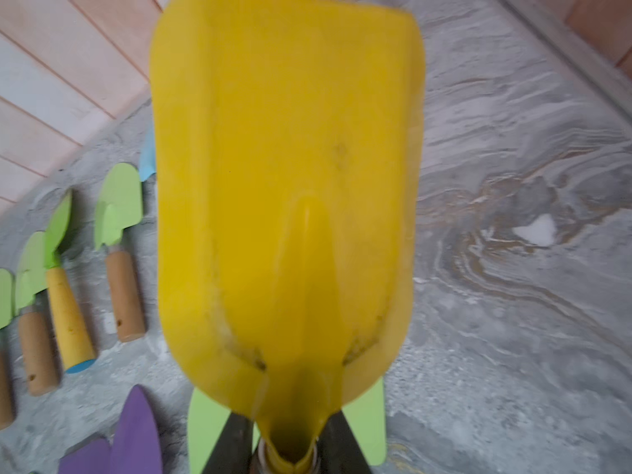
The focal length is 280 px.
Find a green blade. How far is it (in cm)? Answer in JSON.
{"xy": [118, 208], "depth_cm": 29.6}
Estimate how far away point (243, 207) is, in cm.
6.1
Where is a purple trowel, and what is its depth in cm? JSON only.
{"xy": [135, 460], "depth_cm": 22.6}
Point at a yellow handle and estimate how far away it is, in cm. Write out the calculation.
Position in the image: (76, 352)
Opposite edges: (53, 268), (82, 370)
Size in pixels = sqrt((82 - 53)^2 + (370 - 268)^2) = 106 px
Physical size: about 10.2 cm
Depth = focal length * physical size / size in pixels = 280 * 10.2 / 106 = 26.9 cm
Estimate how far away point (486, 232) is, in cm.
18.9
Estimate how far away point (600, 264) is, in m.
0.165
